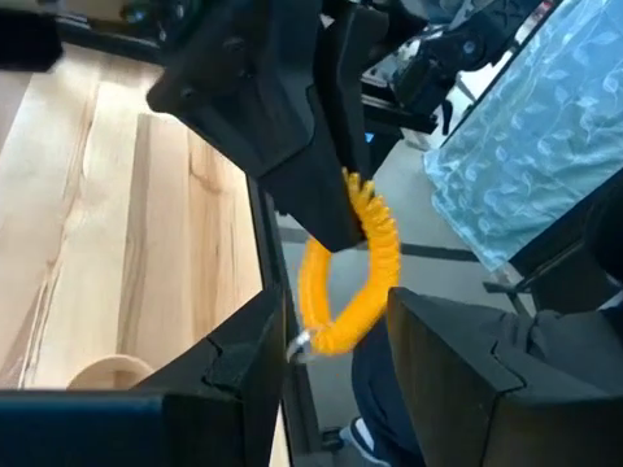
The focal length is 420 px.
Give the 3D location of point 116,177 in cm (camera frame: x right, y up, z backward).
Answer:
(-14.9, 4.3, -31.5)

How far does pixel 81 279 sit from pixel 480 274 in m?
1.891

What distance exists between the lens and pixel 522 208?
1848 mm

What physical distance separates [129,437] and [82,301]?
0.241 meters

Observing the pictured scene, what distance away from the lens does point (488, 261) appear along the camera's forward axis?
1.990 meters

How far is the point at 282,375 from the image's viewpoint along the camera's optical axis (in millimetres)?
97

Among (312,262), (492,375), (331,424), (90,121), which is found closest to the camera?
(492,375)

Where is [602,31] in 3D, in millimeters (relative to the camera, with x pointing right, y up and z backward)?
(1044, 724, -1530)

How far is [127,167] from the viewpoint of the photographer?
0.326 meters

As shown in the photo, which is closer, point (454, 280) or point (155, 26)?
point (155, 26)

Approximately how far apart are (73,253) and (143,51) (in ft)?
0.846

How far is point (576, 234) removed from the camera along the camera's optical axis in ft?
5.617

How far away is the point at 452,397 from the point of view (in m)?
0.072

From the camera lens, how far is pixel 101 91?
37.3 cm

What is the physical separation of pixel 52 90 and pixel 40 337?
233 millimetres

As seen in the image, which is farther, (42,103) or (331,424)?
(331,424)

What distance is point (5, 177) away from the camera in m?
0.276
